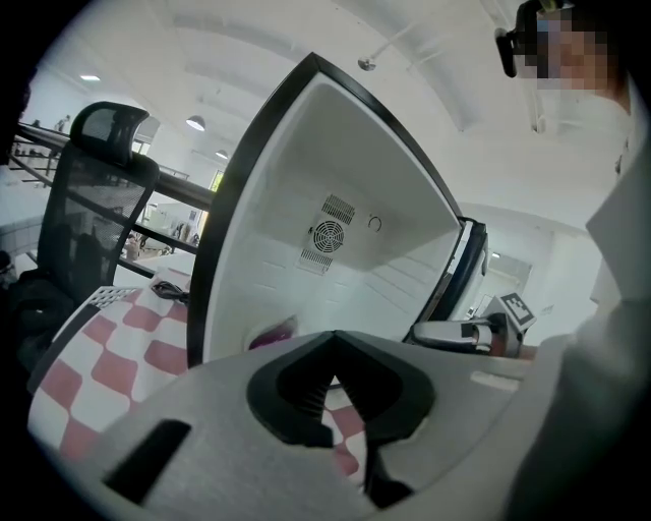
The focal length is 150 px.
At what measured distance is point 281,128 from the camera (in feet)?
0.372

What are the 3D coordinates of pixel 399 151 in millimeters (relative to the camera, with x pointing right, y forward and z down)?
(97, 172, -147)

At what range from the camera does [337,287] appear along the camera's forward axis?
468 mm

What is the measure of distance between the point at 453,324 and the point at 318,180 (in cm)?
37.6

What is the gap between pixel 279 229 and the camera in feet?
1.148

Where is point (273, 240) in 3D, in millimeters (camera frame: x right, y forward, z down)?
(-129, 352, -44)

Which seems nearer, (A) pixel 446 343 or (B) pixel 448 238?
(A) pixel 446 343

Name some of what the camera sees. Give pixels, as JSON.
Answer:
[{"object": "black chair", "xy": [98, 193]}]

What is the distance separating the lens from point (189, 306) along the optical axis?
0.425ft

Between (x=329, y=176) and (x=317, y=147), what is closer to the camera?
(x=317, y=147)

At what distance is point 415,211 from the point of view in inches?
12.59

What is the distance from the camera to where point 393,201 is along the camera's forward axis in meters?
0.333

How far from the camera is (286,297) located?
0.402 metres

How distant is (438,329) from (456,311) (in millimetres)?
207

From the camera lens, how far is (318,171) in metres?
0.319

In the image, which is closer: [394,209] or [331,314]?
[394,209]

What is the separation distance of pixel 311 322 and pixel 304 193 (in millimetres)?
364

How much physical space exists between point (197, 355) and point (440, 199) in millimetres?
451
